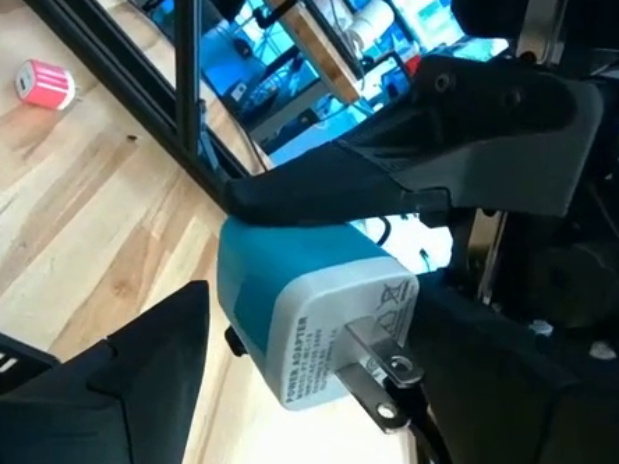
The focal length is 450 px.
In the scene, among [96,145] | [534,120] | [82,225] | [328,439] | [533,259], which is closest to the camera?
[534,120]

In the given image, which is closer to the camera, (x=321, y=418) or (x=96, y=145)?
(x=96, y=145)

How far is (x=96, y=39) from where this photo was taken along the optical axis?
1.451 feet

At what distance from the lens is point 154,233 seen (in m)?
0.41

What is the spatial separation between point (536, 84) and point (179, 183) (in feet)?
1.36

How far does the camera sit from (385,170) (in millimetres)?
108

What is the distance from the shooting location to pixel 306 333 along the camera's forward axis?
0.288 ft

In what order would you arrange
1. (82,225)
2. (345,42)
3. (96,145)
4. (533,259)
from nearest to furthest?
(533,259), (82,225), (96,145), (345,42)

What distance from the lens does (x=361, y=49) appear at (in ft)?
5.14

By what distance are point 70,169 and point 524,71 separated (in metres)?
0.35

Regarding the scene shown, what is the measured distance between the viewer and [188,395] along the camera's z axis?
0.09m

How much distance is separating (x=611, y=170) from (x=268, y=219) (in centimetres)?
9.0

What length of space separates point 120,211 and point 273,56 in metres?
2.37

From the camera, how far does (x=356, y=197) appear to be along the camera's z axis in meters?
0.11

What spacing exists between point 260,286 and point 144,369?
0.03 meters

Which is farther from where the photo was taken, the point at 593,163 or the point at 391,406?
the point at 593,163

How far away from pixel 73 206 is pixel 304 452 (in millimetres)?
310

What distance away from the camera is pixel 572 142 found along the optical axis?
0.10 m

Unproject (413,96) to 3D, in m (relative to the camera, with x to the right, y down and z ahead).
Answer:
(0.030, -0.040, 0.135)

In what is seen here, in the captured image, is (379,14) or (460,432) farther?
(379,14)

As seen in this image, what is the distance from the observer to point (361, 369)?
0.317ft

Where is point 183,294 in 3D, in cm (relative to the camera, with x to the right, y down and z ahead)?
(-2.7, 1.3, 9.4)

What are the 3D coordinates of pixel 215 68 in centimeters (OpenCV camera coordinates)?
(-47.8, -82.5, 225.4)
